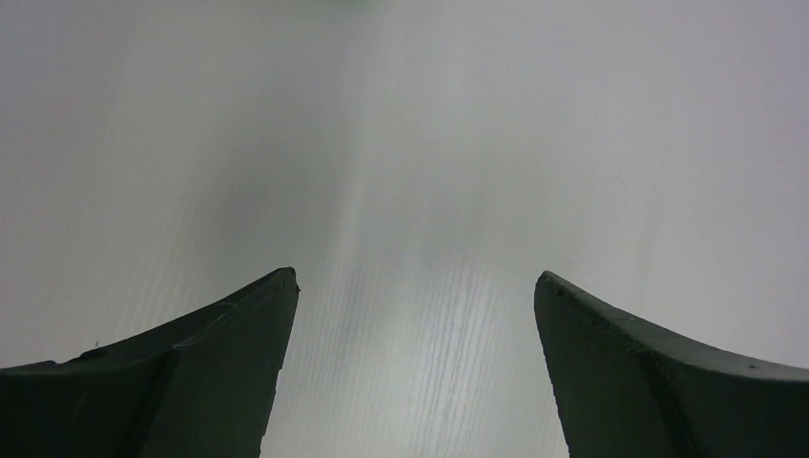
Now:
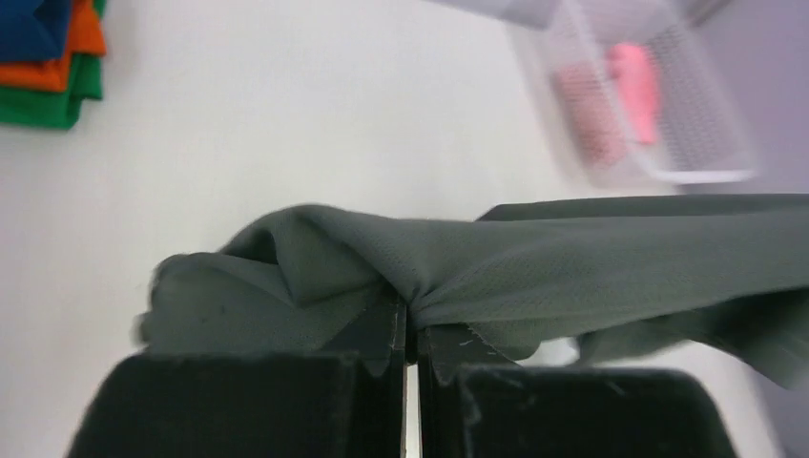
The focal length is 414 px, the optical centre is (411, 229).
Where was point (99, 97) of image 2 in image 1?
out of view
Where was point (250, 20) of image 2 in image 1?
out of view
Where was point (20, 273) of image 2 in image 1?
[299, 179]
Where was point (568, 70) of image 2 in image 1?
out of view
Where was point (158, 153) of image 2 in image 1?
[457, 51]
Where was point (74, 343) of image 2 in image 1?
[344, 281]
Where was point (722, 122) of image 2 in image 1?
out of view
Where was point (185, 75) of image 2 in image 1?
out of view
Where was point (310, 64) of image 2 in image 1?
out of view
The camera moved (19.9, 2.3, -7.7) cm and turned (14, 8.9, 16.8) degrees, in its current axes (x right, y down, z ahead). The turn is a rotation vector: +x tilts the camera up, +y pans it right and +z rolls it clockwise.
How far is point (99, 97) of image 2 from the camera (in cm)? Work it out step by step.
Match in image 1: out of view, so can't triangulate
Depth by eye ≈ 38.2 cm
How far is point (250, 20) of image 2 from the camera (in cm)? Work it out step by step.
Match in image 1: out of view, so can't triangulate
Depth by eye ≈ 47.8 cm
